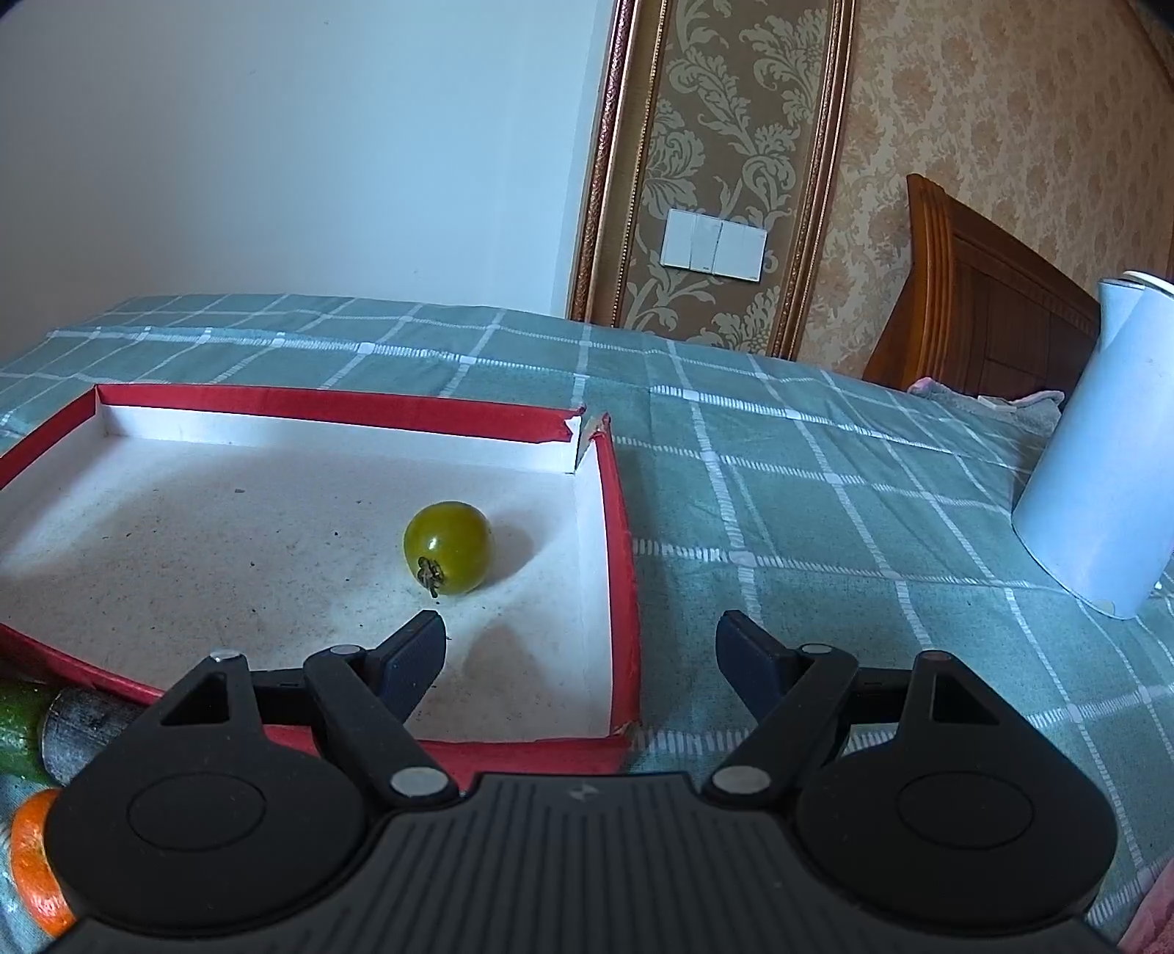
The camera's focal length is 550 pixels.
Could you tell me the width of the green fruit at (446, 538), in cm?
3.2

